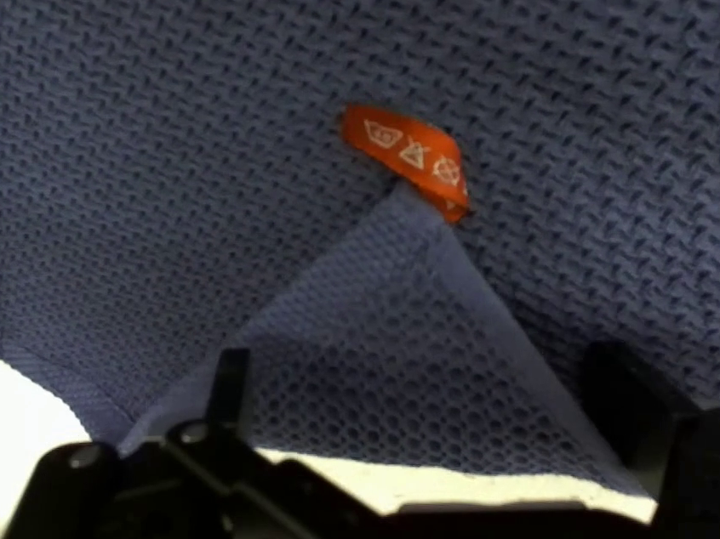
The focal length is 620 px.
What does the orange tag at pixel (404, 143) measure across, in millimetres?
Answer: 13 mm
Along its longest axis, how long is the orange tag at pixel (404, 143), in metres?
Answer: 0.034 m
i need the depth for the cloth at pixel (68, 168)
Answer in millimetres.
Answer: 188 mm
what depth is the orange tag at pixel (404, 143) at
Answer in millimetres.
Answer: 146 mm
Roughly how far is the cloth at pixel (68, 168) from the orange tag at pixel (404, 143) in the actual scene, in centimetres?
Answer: 10.4 cm
